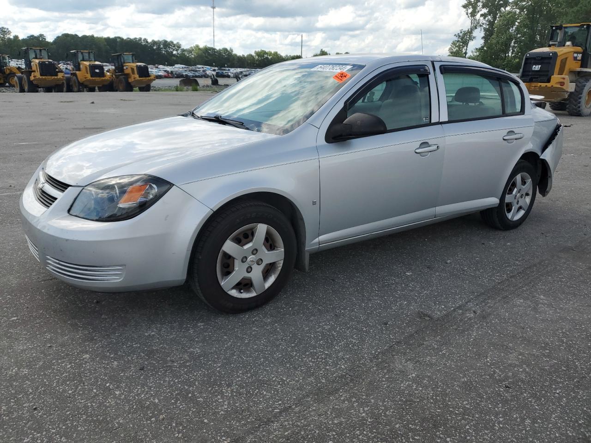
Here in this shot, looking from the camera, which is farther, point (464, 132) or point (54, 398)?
point (464, 132)

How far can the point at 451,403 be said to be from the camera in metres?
2.54

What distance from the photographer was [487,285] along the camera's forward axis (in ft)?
12.8

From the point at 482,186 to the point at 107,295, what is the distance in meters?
3.22

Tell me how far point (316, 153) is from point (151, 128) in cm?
141

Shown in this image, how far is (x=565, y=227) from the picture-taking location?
5.32 m

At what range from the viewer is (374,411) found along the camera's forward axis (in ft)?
8.08

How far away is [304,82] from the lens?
400cm

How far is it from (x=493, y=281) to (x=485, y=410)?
166cm

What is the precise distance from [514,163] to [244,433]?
367 cm

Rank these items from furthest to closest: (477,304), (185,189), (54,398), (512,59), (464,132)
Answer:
(512,59) → (464,132) → (477,304) → (185,189) → (54,398)

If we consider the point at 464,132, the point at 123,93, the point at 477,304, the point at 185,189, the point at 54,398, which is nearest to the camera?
the point at 54,398

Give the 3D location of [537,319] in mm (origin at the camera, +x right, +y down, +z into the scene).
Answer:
(1562, 630, 3395)

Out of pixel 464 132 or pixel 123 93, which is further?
pixel 123 93

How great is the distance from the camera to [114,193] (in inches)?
117

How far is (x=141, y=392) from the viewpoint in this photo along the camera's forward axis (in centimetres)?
257

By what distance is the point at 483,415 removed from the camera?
2465 mm

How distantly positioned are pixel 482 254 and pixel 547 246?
2.26 ft

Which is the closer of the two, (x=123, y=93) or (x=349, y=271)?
(x=349, y=271)

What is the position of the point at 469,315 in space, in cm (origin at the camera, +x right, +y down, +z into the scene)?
(113, 61, 342)

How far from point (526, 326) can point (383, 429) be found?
4.74 feet

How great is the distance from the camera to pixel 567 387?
2686mm

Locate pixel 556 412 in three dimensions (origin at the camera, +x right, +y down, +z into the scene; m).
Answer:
(1.23, 0.91, 2.49)
